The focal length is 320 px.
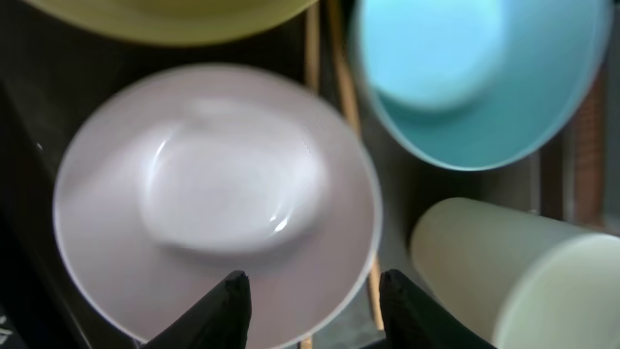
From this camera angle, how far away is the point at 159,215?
0.163m

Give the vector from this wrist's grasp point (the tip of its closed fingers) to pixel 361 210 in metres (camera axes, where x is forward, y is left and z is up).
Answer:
(0.045, -0.023, 0.018)

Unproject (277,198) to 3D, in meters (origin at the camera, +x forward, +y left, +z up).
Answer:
(0.177, 0.020, -0.013)

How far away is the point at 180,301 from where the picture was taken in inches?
5.75

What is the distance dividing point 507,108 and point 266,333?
0.532 ft

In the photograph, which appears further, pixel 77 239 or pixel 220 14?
pixel 220 14

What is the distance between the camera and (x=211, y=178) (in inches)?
6.54

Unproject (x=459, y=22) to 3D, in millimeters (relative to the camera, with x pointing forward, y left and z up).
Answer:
(173, -82, 85)

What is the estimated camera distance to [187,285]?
0.506 feet

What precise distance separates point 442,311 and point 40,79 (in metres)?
0.179

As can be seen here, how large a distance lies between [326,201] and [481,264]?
0.081 meters

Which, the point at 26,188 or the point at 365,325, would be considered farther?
the point at 365,325

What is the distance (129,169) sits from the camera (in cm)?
13.5

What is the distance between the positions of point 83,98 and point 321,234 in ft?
0.434

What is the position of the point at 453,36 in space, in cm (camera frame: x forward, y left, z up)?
(17.5, -7.9, 7.8)

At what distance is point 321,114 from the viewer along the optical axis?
0.125 m

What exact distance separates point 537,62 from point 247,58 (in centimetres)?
14.6

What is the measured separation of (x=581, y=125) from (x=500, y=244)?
0.495ft

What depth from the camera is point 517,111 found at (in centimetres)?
15.7

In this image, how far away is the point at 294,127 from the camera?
0.540 feet

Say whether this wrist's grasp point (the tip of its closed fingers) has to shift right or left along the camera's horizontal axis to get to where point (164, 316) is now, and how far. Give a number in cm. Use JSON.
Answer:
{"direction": "left", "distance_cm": 6.4}

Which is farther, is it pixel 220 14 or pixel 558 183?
pixel 558 183

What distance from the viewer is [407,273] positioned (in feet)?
0.691

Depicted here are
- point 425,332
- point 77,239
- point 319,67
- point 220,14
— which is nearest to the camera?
point 425,332

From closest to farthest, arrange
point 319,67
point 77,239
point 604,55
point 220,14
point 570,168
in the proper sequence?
point 77,239, point 220,14, point 319,67, point 604,55, point 570,168

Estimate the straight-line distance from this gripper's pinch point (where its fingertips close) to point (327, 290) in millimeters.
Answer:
55

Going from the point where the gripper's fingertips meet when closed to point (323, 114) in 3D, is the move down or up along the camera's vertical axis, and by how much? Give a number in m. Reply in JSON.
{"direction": "up", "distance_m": 0.057}
